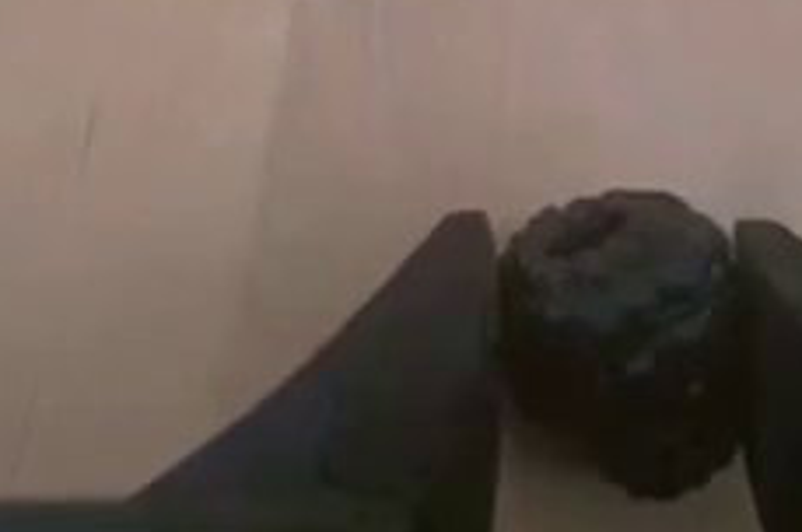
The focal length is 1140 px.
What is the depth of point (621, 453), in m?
0.098
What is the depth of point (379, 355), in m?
0.074
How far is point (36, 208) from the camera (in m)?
0.113
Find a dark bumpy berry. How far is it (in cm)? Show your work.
Location: (621, 330)
Opposite edges: (623, 194), (623, 484)
Size in pixels = 484 − 194 = 290 px
Real size ≈ 2.5 cm
Depth = focal length × real size ÷ size in pixels = 1140 × 2.5 ÷ 290 = 9.8 cm
